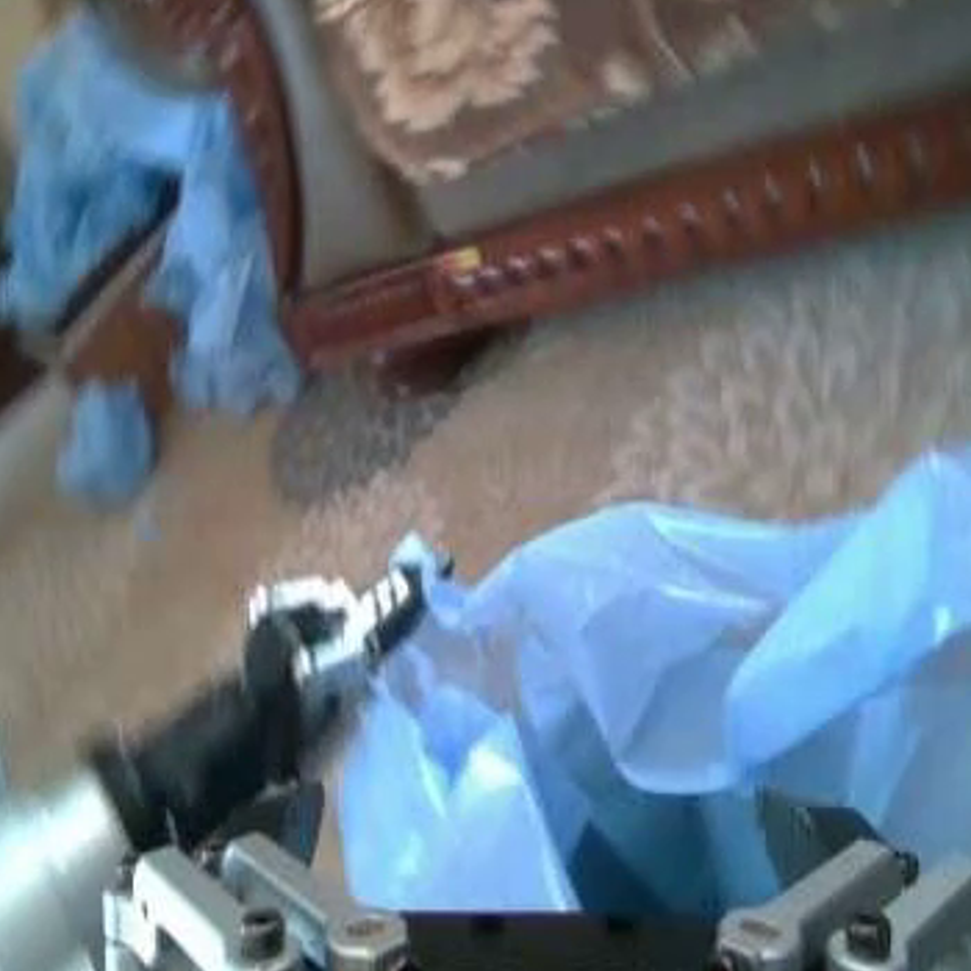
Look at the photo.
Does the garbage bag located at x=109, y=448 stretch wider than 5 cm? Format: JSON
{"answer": true}
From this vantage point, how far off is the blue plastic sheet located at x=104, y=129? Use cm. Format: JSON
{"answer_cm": 144.8}
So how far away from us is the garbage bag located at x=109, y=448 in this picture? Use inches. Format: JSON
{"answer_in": 55.3}
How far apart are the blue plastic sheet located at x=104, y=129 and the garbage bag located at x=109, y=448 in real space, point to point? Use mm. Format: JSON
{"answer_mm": 392}
